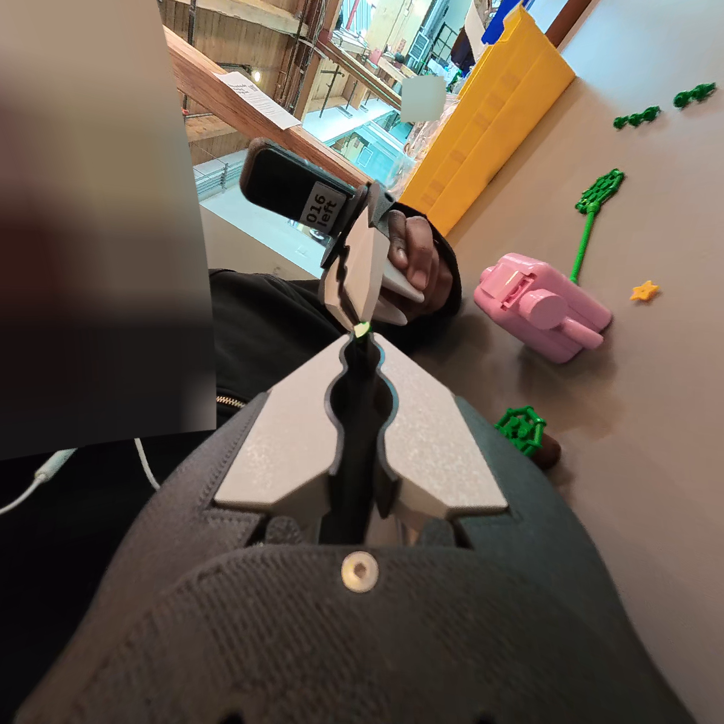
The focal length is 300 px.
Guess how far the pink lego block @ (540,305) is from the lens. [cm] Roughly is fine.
13 cm.

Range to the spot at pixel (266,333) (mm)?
342 mm.

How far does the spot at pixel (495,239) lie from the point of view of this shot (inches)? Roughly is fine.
13 in.

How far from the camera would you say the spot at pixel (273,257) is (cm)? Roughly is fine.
379 cm.

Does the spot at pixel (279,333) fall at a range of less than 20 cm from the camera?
No.

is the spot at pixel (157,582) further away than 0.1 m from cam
No.

